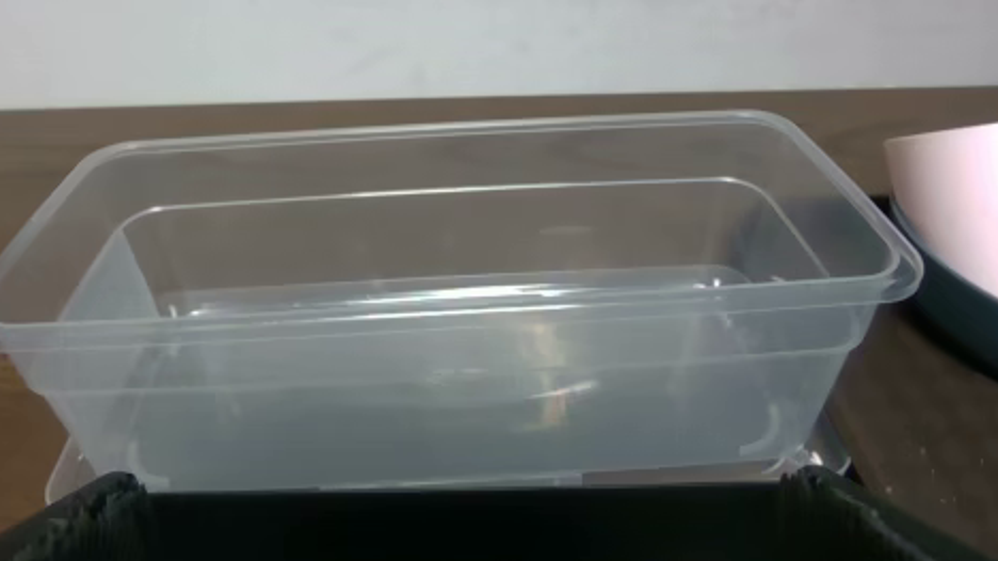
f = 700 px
Operator: The pale pink cup seen at (x=982, y=175) - right of the hand or not? (yes/no)
Robot: Yes
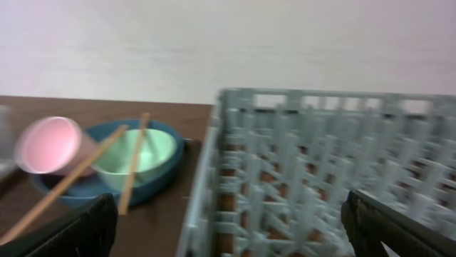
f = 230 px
Operator: The wooden chopstick seen at (x=18, y=228) - right of the hand or not? (yes/no)
Robot: No
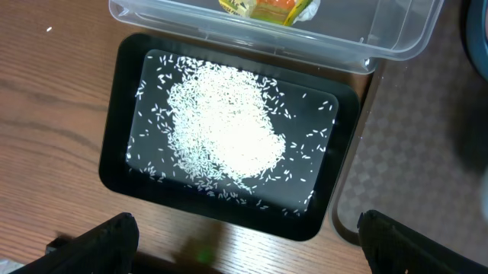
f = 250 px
Operator: The black tray seen at (x=295, y=227) - right of the hand or not? (yes/no)
Robot: Yes
